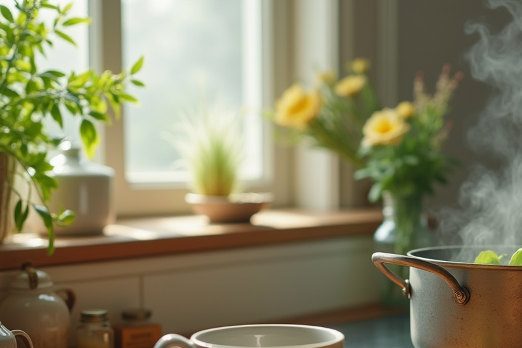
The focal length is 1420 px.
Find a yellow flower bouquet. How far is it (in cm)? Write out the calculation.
Location: (378, 138)
Endpoints: (296, 84), (437, 183)
Span in the image = sqrt((437 - 296)^2 + (183 - 84)^2) = 172 px
Physical span: about 22.3 cm
Depth = focal length * physical span / span in the image = 1420 * 22.3 / 172 = 184.1 cm
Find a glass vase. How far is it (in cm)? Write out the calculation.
Location: (401, 239)
Endpoints: (390, 306), (406, 194)
Span in the image = sqrt((406 - 390)^2 + (306 - 194)^2) = 113 px
Physical span: about 14.2 cm
Depth = focal length * physical span / span in the image = 1420 * 14.2 / 113 = 178.4 cm
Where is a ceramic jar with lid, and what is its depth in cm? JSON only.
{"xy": [39, 320], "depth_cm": 137.3}
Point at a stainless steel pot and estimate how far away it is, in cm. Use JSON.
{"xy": [519, 305], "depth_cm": 126.6}
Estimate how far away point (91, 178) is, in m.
1.57
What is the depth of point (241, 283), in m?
1.71
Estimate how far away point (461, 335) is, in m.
1.29
